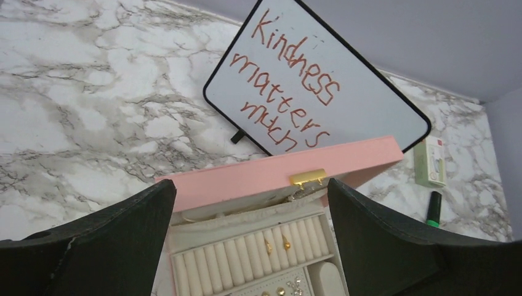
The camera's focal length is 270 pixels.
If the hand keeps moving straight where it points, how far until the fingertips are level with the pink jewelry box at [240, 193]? Approx. 2 centimeters
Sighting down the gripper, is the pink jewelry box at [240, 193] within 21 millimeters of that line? No
